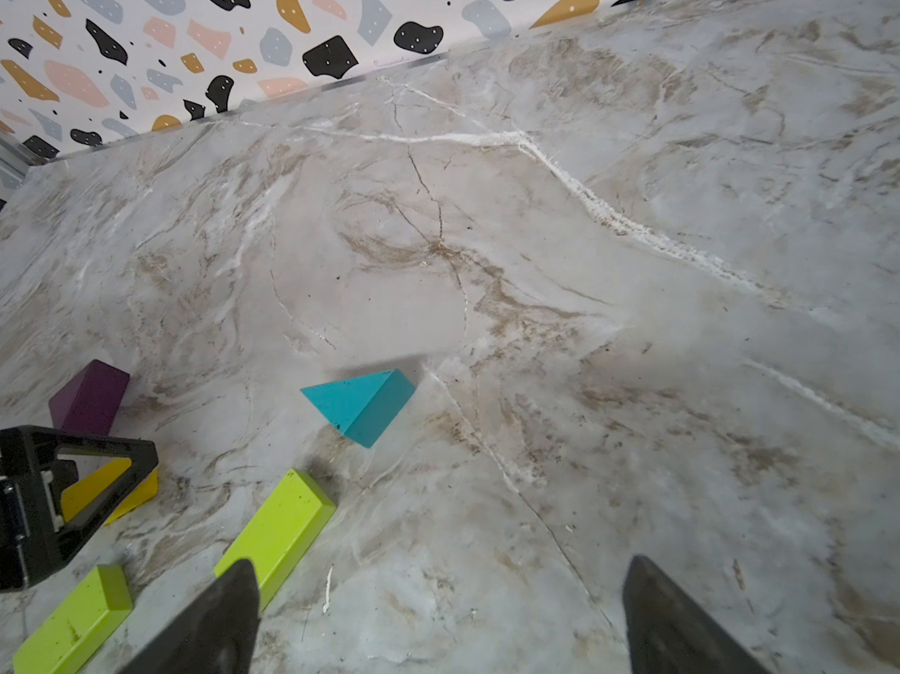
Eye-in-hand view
* **the lime green block located at column 59, row 647 offset above or below gripper aim (wrist camera) (m):** down 0.148
* **depth to the light blue block located at column 361, row 403 (m):** 0.211
* **L/R of the magenta block located at column 84, row 406 w.r.t. gripper:** left
